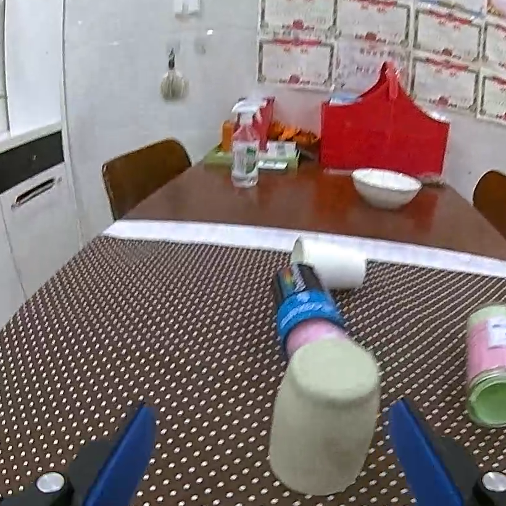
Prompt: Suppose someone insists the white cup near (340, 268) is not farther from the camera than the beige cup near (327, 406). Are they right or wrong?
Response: Wrong

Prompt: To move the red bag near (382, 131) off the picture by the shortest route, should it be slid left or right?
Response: Right

